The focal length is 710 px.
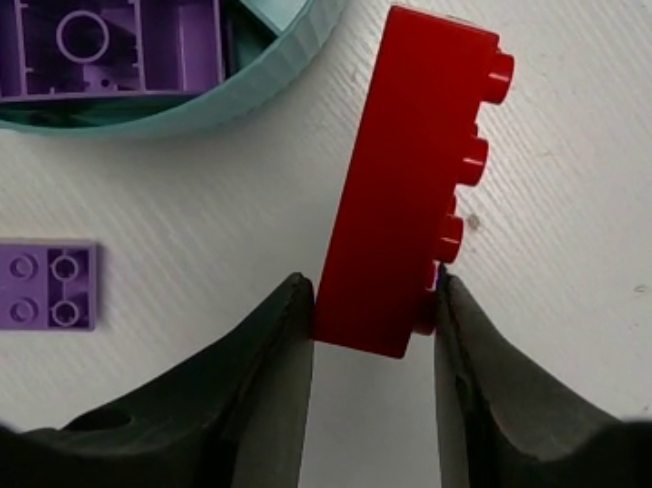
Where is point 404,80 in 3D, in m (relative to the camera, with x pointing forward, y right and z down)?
(0.120, 0.013, -0.028)

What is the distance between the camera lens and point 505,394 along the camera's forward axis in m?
0.08

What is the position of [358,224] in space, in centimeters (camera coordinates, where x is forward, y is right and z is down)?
(12.9, 0.6, -0.4)

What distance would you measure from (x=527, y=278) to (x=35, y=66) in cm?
18.8

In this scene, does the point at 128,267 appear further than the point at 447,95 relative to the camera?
Yes

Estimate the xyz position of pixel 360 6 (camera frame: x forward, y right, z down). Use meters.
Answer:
(0.269, 0.013, -0.091)

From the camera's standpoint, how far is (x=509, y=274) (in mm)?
278

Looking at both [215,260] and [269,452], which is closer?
[269,452]

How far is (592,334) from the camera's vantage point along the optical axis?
0.915ft

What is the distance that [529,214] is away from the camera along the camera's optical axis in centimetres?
27.5

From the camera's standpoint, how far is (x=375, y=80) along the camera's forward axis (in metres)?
0.12

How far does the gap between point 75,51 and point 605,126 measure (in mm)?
192

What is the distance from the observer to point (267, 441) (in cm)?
9.4

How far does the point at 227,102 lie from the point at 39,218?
0.12 metres

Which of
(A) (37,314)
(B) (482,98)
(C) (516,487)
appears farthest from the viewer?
(A) (37,314)

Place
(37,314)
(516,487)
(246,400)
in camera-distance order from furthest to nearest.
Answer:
(37,314), (246,400), (516,487)

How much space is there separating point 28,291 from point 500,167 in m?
0.18

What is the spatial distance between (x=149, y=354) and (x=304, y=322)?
0.17m

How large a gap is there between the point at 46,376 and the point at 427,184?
219mm

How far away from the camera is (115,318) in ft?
0.95

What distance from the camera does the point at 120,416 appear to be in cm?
8.0

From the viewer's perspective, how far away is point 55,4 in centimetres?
18.9

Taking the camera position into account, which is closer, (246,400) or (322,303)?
(246,400)
